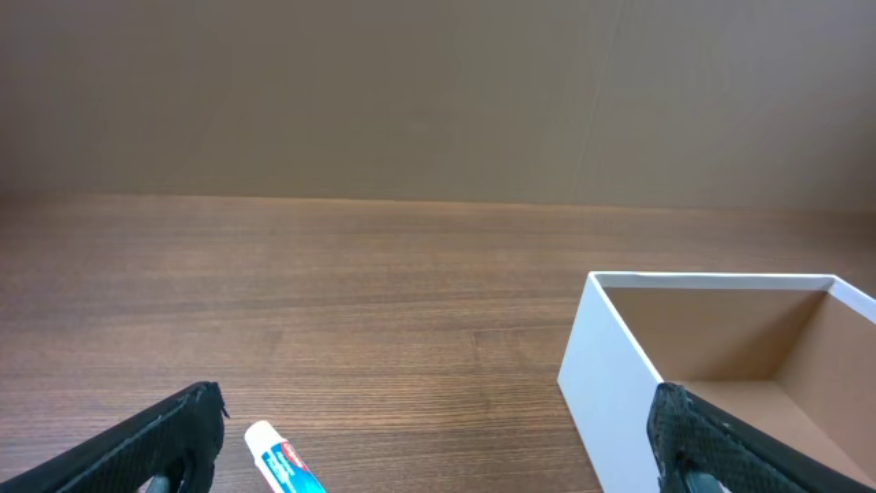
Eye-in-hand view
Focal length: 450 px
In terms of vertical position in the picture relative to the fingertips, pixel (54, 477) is further down.
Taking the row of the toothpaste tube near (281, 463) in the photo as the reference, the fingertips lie above it.
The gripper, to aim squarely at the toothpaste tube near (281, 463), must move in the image down.
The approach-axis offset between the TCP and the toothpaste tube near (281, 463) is 97 millimetres.
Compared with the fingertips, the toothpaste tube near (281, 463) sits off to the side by 87 millimetres to the left.
